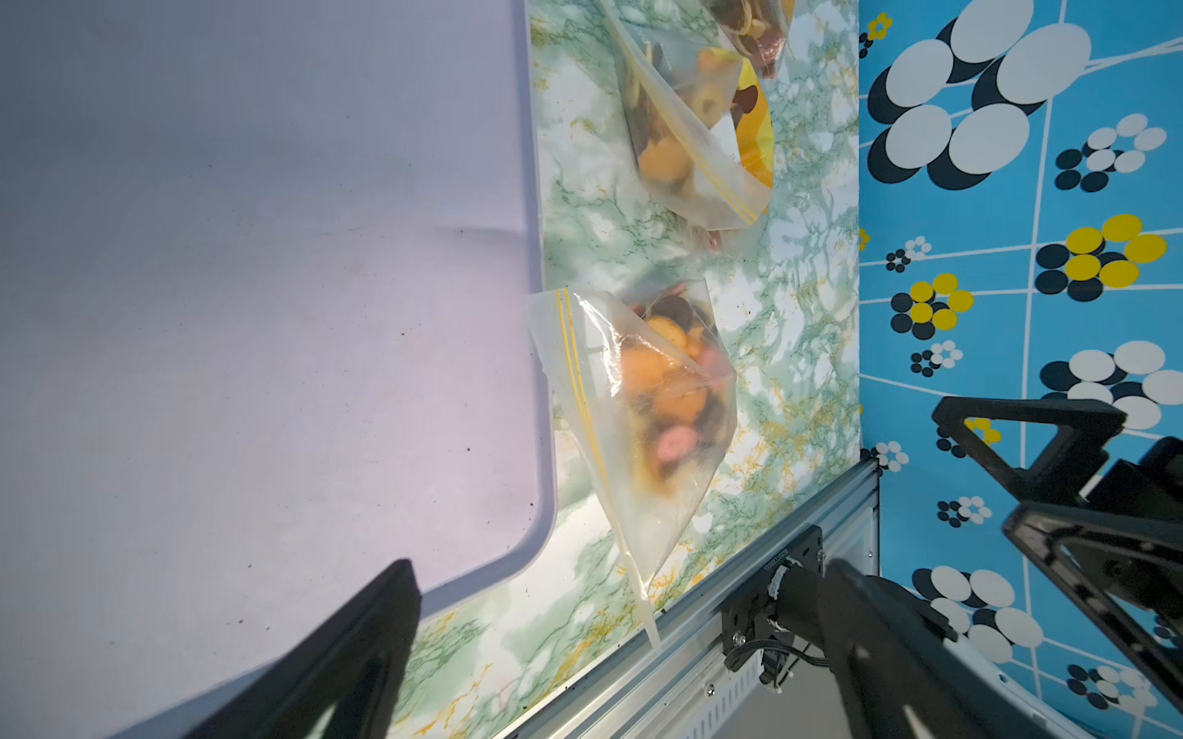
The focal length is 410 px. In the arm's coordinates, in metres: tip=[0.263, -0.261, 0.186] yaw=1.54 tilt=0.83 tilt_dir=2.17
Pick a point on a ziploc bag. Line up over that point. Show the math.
Ziploc bag: at (667, 101)
Going straight down, the gripper lands at: (400, 443)
Gap right in the image ≈ 0.138 m
Gap up in the image ≈ 0.192 m
Image right, in the arm's axes = (cos(yaw), sin(yaw)) = (cos(1.54), sin(1.54)) = (0.031, 1.000)
Image up, in the arm's axes = (-sin(yaw), cos(yaw)) = (-1.000, 0.031)
Move = gap right × image right + gap up × image up = 0.138 × (0.031, 1.000) + 0.192 × (-1.000, 0.031) = (-0.188, 0.144) m
Target = tip + move = (0.263, -0.261) + (-0.188, 0.144) = (0.075, -0.117) m
Length of the move = √((-0.188)² + 0.144²) = 0.237 m
Lined up before the move (within 0.02 m)? 0.237 ≥ 0.02, so no
